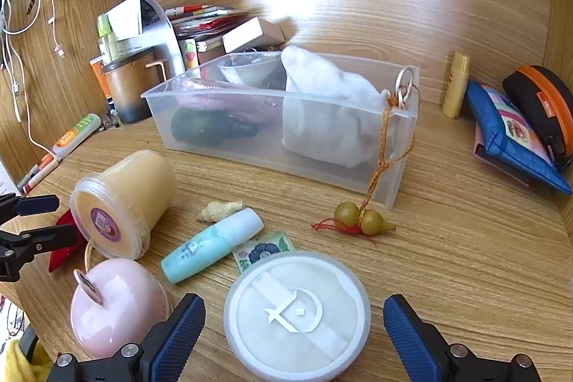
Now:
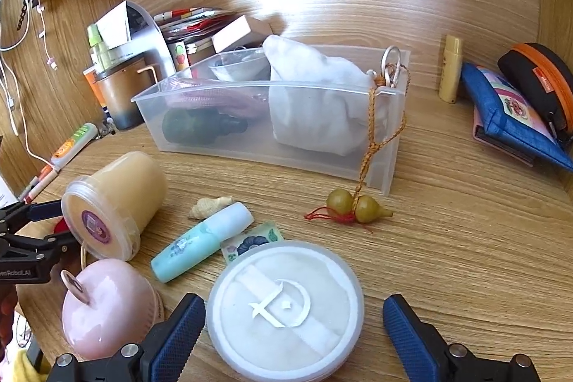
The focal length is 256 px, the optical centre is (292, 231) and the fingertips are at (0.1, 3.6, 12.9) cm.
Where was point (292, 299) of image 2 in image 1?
[305, 307]
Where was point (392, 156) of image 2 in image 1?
[398, 173]
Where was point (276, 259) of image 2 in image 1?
[290, 268]
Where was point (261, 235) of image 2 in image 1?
[272, 243]
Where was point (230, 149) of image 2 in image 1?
[238, 152]
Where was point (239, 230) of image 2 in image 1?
[249, 235]
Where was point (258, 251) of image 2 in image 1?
[272, 259]
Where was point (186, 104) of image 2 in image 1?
[198, 105]
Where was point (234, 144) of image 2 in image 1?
[243, 148]
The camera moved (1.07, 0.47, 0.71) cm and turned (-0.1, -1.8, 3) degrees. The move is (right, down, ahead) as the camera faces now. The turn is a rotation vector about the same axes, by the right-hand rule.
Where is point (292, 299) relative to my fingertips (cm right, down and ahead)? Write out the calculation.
Match in image 1: (305, 307)
Lens distortion: small
Without the rotation = (305, 307) rotated by (0.1, 1.8, -3) degrees = (317, 306)
Shift in x = 317 − 292 = 25 px
Pixels from centre = 317 − 292 = 25 px
Depth = (focal length × move right − pixels from centre × move ahead) / shift = (256 × 1.07 − 25 × 0.71) / 25 = (273.92 − 17.75) / 25 = 256.17 / 25 = 10.2 cm
Right of the camera = (x − centre x) × depth / focal length = (292 − 292) × 10.2 / 256 = 0.0 cm
Down from the camera = (y − centre y) × depth / focal length = (299 − 231) × 10.2 / 256 = 2.7 cm
From the fingertips = (right, down, depth) − fingertips = (0.0, 2.7, 10.2) − (0.1, 3.6, 12.9) = (-0.1, -0.9, -2.7) cm
Between the fingers? maybe
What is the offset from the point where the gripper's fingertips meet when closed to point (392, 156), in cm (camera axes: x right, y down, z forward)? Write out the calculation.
Match in image 1: (398, 173)
Lens distortion: too large to triangulate
Depth ≈ 14.7 cm
Right of the camera ≈ 6.3 cm
Down from the camera ≈ -4.7 cm
From the fingertips = (right, down, depth) − fingertips = (6.3, -4.7, 14.7) − (0.1, 3.6, 12.9) = (6.2, -8.3, 1.8) cm
Between the fingers? no
